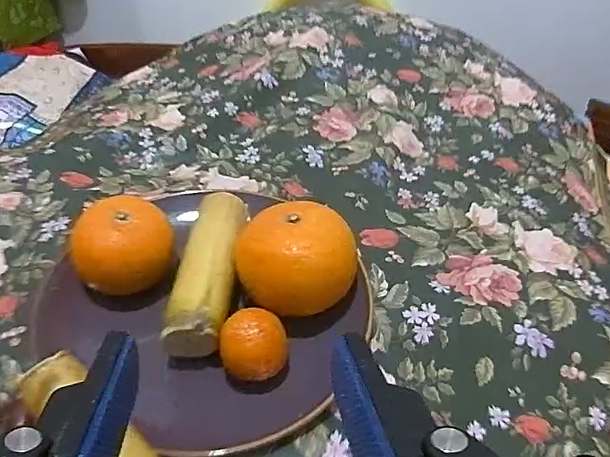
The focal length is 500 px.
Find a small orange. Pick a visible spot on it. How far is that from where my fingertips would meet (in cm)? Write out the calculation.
Where the fingertips would meet: at (235, 363), depth ≈ 12.9 cm
Small orange: at (119, 239), depth ≈ 27.8 cm
Ahead = object depth − fingertip depth = 27.8 − 12.9 = 14.9 cm
Right of the fingertips ≈ -6.5 cm
Down from the fingertips ≈ -2.9 cm
Distance = √(ahead² + right² + down²) = √(14.9² + (-6.5)² + (-2.9)²) = 16.5 cm
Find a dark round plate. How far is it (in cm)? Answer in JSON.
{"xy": [195, 412], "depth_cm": 23.6}
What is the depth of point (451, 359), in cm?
25.3
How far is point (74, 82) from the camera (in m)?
0.980
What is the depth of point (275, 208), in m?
0.274
